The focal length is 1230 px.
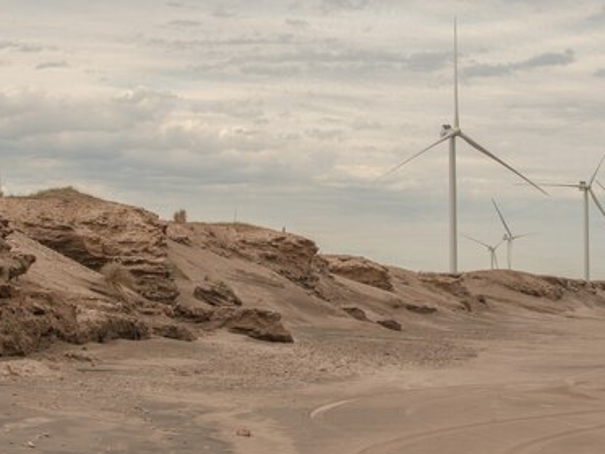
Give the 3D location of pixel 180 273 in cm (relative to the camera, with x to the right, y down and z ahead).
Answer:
(-399, 152, 4028)

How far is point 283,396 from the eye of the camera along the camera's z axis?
22.1 m

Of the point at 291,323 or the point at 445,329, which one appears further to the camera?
the point at 445,329

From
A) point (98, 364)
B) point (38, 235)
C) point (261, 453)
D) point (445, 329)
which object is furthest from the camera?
point (445, 329)

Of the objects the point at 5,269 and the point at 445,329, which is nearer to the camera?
the point at 5,269

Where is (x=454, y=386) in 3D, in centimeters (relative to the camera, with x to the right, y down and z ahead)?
(315, 330, 2566)

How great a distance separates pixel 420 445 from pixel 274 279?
30.0m

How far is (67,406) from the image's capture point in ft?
58.0

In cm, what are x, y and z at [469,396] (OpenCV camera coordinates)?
(313, 317, 2327)

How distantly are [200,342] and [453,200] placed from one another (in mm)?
42837

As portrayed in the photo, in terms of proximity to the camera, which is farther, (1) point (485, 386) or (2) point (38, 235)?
(2) point (38, 235)

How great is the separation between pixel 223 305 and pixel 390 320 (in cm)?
1048

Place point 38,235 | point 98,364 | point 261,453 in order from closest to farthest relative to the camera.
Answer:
point 261,453 < point 98,364 < point 38,235

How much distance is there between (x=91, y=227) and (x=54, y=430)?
69.1ft

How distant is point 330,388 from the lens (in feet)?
79.9

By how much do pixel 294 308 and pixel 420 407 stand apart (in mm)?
21276

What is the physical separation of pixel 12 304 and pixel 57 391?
4739 millimetres

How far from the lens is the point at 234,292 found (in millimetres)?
40460

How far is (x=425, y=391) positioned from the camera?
24.2m

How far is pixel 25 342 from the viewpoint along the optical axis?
22758mm

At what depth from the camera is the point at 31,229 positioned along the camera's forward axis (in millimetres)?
34325

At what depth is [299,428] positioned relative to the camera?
57.6ft

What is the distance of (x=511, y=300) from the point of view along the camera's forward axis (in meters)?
77.4
